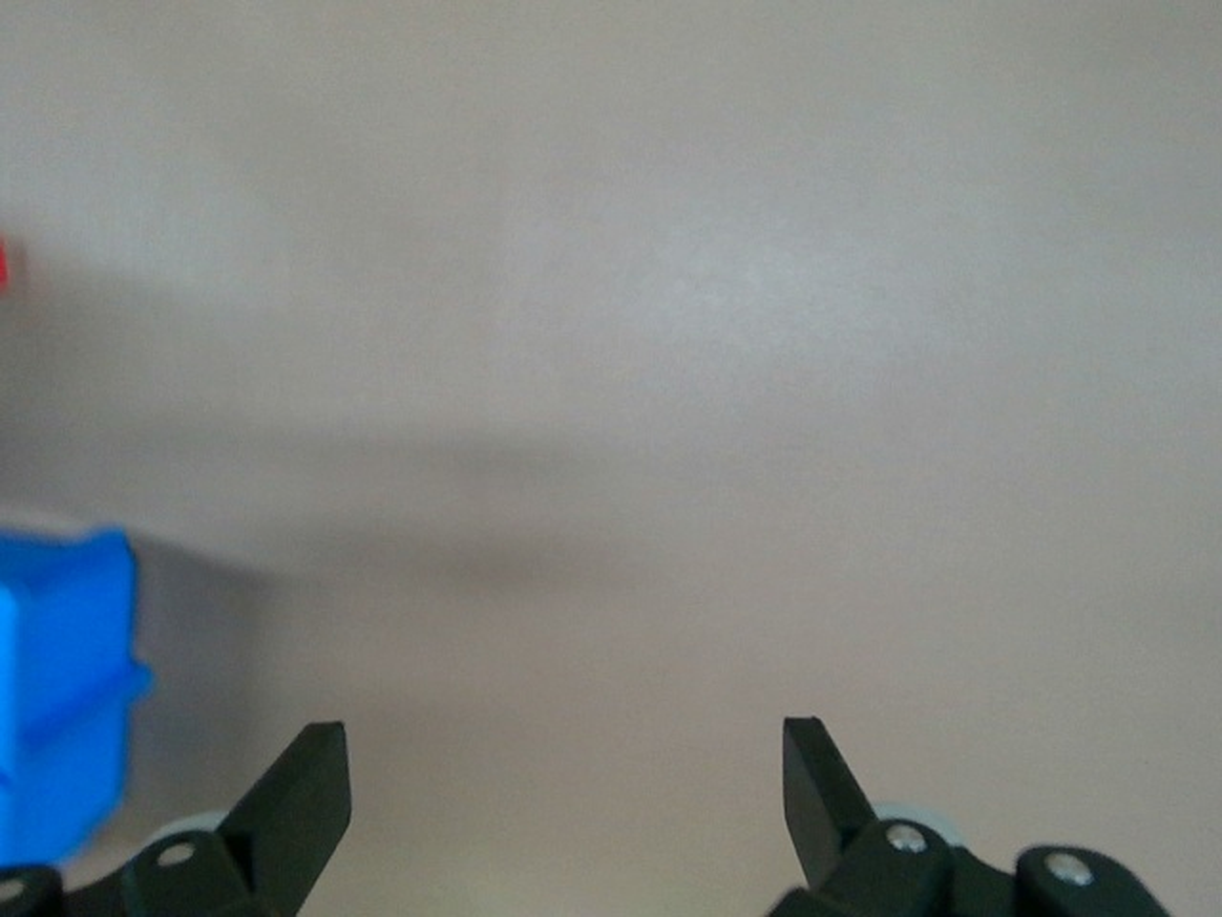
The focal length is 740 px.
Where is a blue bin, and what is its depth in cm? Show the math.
Position in the image: (69, 673)
Endpoints: (75, 541), (75, 849)
Apparent size = 849 - 541 = 308 px
True size: about 24.3 cm
Distance from the camera = focal length * true size / apparent size = 740 * 24.3 / 308 = 58.4 cm
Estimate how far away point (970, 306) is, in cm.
57.4
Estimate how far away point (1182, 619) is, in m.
0.61
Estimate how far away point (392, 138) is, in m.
0.56
